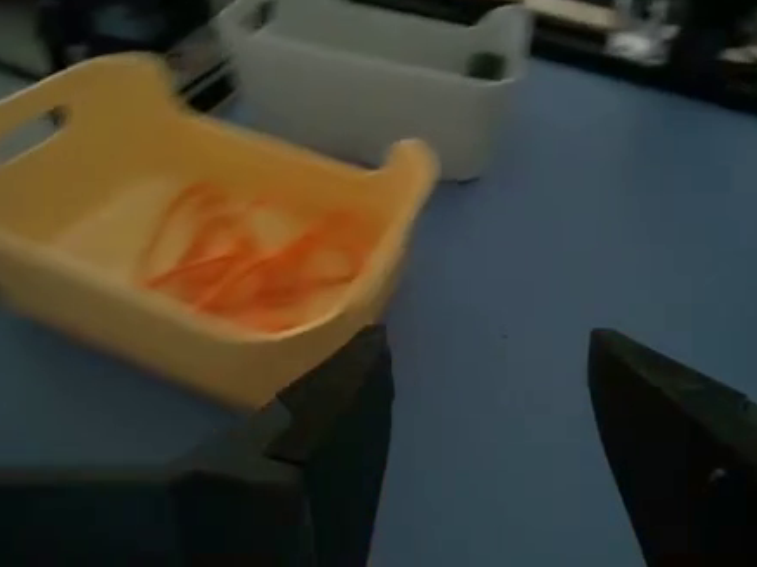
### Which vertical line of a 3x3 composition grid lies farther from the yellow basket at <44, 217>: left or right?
right

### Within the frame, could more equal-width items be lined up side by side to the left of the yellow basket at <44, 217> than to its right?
no

